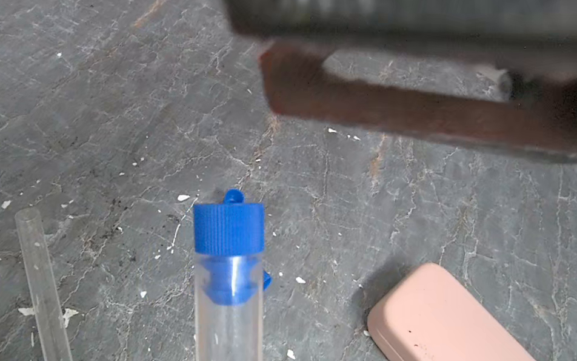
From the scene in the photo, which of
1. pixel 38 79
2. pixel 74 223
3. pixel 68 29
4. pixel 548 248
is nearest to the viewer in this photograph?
pixel 74 223

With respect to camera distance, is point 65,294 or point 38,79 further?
point 38,79

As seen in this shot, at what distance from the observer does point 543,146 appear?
101mm

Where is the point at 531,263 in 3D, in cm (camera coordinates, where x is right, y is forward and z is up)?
(20.2, 37.6, -6.7)

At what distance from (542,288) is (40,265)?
38.5cm

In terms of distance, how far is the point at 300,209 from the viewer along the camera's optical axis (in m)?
0.333

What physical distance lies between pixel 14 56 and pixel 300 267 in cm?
29.6

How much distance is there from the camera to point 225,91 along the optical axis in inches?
15.12

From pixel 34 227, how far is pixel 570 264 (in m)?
0.435

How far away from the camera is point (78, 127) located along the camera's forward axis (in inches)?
12.19

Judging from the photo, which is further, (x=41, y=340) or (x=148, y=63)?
(x=148, y=63)

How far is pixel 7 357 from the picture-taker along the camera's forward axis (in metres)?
0.207

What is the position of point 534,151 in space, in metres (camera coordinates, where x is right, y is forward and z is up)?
(0.055, 0.102, 0.006)

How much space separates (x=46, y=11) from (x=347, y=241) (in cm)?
34.4

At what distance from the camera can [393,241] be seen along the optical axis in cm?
34.3

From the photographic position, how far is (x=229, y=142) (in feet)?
1.146

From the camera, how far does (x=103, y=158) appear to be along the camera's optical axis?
11.88 inches
